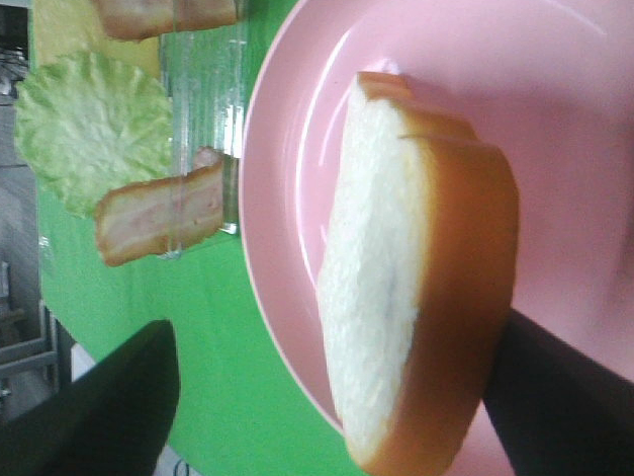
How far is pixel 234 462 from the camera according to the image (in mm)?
381

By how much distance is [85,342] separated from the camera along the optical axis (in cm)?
56.4

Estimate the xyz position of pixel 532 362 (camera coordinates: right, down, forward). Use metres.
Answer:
(0.040, 0.023, 0.094)

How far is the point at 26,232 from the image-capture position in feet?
9.468

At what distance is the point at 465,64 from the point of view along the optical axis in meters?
0.197

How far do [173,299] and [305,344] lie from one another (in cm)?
19.2

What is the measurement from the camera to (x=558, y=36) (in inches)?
6.77

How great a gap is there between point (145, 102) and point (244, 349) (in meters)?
0.183

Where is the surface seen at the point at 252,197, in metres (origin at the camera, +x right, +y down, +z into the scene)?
(-0.033, -0.020, 0.254)

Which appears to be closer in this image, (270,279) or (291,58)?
(291,58)

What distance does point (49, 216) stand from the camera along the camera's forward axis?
601 mm

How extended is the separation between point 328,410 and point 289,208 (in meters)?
0.101

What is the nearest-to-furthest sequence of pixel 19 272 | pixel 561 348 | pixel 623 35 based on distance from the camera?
pixel 561 348
pixel 623 35
pixel 19 272

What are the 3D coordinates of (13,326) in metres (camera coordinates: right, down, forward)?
(-1.917, 0.557, 3.259)

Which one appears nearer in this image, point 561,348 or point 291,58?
point 561,348

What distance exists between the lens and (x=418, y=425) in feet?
0.348

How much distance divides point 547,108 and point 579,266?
0.055m

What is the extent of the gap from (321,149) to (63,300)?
47.5cm

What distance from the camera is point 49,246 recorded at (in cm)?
61.7

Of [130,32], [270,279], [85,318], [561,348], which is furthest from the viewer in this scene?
[85,318]

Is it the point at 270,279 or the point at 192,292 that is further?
the point at 192,292

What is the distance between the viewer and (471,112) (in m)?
0.195

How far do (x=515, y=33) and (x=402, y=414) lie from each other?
0.145 metres
